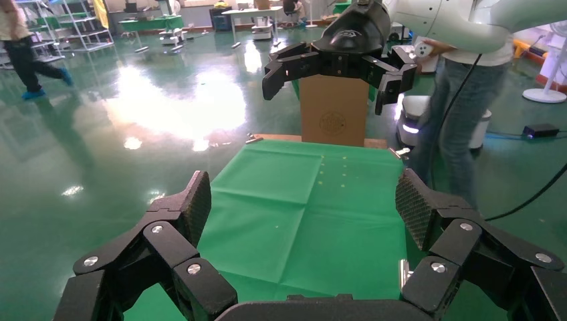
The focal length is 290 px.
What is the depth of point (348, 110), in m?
1.807
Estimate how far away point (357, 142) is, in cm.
192.2
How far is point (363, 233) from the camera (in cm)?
76.6
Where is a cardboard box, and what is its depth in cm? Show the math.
Pixel: (333, 96)
Endpoints: (300, 107), (366, 113)
Apparent size = sqrt((366 - 300)^2 + (113 - 107)^2) = 66 px
Real size: about 41.0 cm
Depth = focal length * real size / apparent size = 290 * 41.0 / 66 = 180.2 cm
